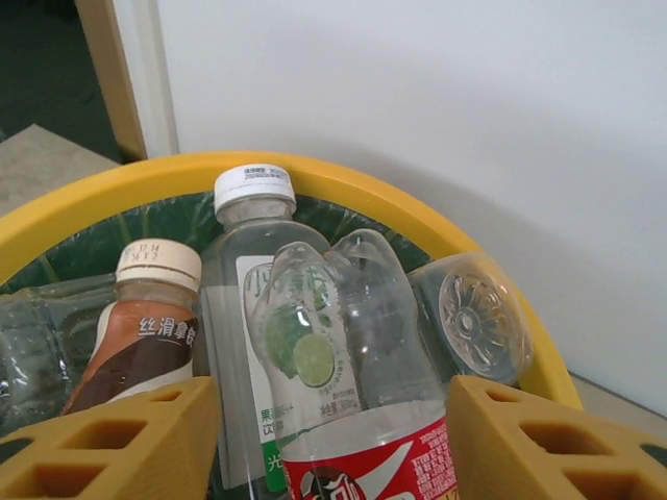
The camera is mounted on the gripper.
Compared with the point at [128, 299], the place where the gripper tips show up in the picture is lower.
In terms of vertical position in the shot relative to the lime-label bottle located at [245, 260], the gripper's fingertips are further down.
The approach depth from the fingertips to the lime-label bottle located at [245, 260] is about 8.6 centimeters.
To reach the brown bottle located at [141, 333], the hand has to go left.
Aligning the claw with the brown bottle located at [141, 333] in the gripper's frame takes 6.9 centimeters to the left and 2.0 centimeters down.
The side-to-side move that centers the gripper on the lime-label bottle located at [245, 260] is 3.8 centimeters to the left.
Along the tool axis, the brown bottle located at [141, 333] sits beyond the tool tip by 4.6 centimeters.
